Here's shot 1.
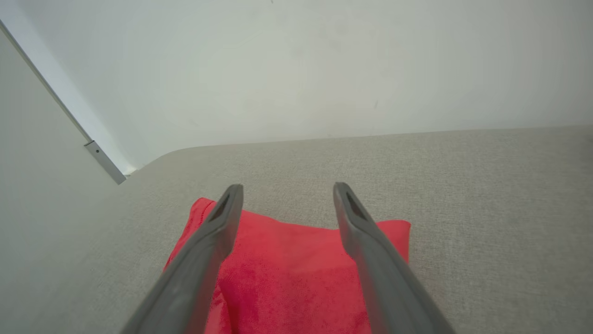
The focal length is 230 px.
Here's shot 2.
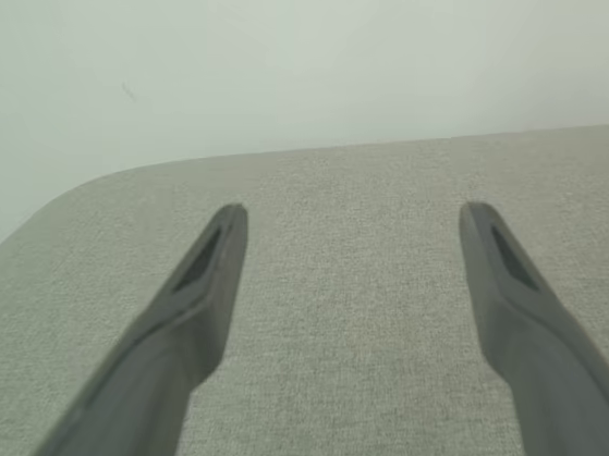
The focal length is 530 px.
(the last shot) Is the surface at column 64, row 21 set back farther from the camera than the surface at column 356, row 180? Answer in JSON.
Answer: {"estimate": true}
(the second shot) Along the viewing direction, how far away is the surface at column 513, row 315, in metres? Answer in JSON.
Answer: {"estimate_m": 0.083}
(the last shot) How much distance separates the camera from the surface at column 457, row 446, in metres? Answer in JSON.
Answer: {"estimate_m": 0.209}
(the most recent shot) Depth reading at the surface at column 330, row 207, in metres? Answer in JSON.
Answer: {"estimate_m": 0.368}
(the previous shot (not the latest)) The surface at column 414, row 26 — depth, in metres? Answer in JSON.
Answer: {"estimate_m": 0.405}
